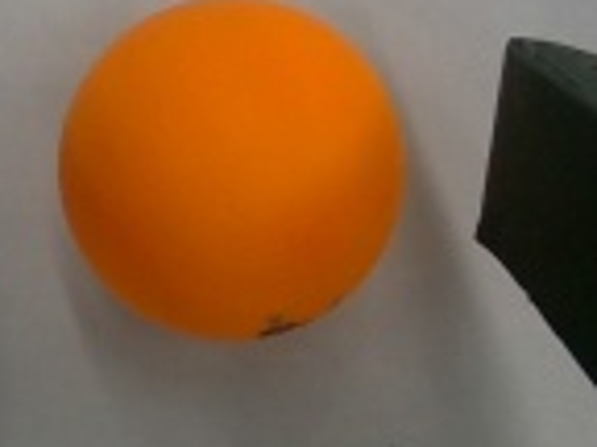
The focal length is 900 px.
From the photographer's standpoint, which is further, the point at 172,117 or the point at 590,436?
the point at 590,436

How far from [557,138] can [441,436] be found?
5.4 centimetres

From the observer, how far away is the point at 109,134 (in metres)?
0.10

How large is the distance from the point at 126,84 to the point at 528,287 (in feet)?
0.15

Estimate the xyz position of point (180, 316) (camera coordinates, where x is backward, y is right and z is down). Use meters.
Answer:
(-0.100, -0.013, 0.010)

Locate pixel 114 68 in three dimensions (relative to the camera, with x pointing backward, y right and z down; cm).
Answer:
(-9.7, -2.0, -1.7)

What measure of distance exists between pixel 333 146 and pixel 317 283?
1.5cm

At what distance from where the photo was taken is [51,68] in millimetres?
124

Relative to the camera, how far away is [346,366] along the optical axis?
12.9 cm

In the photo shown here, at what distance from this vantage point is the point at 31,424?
0.12 meters

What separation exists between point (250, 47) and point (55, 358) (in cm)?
5.5

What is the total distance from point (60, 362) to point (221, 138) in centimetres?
4.9

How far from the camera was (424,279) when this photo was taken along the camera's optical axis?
0.430 ft

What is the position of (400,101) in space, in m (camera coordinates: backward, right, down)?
(-0.131, 0.014, -0.018)

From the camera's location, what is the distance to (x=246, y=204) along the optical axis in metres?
0.09

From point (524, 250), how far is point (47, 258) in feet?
0.21

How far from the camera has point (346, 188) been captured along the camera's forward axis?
97mm

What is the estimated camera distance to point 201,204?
94 millimetres

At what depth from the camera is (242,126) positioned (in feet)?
0.30

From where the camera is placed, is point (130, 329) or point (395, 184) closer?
point (395, 184)
